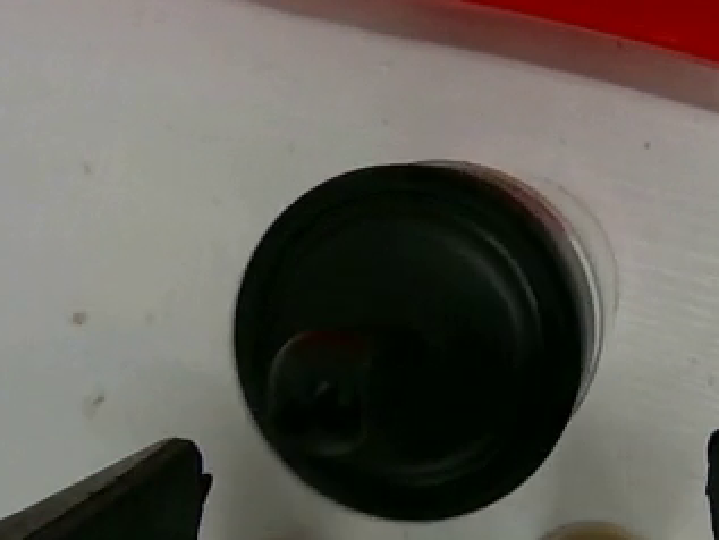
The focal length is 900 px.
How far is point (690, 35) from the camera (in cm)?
20.6
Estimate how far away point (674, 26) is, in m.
0.206
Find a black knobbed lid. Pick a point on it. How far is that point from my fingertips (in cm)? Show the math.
Where the fingertips would meet: pixel (453, 454), depth ≈ 14.9 cm
Black knobbed lid: pixel (413, 321), depth ≈ 13.8 cm
Ahead = object depth - fingertip depth = 13.8 - 14.9 = -1.1 cm
Right of the fingertips ≈ -0.6 cm
Down from the fingertips ≈ -2.2 cm
Distance = √(ahead² + right² + down²) = √((-1.1)² + (-0.6)² + (-2.2)²) = 2.5 cm
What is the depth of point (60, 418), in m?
0.287
